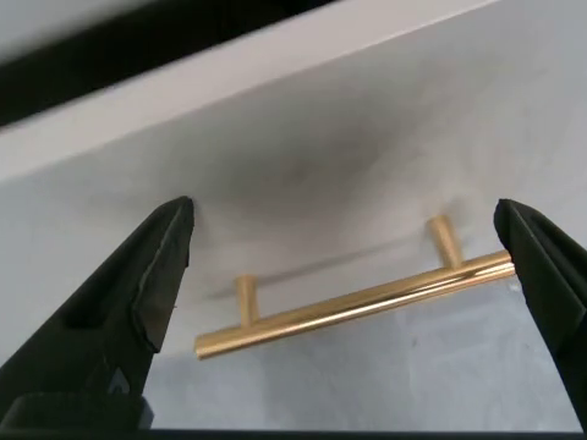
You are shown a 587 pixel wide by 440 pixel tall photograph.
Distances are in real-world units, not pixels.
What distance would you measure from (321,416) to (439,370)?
192 mm

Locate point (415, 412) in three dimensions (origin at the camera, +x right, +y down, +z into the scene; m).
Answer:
(0.179, 0.283, 0.575)

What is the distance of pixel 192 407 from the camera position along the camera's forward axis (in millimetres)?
673

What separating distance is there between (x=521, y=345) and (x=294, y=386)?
1.139 ft

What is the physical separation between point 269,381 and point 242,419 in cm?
7.2

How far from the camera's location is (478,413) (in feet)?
1.810

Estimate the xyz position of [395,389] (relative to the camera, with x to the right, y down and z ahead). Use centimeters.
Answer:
(15.3, 25.4, 58.9)

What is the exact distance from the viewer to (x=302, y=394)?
626mm

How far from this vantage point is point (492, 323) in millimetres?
574

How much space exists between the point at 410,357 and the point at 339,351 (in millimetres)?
109

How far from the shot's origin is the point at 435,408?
1.865 ft

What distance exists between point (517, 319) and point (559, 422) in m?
0.142

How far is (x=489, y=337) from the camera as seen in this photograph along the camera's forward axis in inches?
22.43

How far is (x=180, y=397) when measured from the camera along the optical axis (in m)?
0.684

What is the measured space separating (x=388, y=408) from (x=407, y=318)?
136 millimetres

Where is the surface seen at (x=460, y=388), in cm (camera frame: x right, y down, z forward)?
(24.3, 24.5, 56.5)

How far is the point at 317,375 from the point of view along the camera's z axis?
62.7 cm

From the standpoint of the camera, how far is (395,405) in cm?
58.4
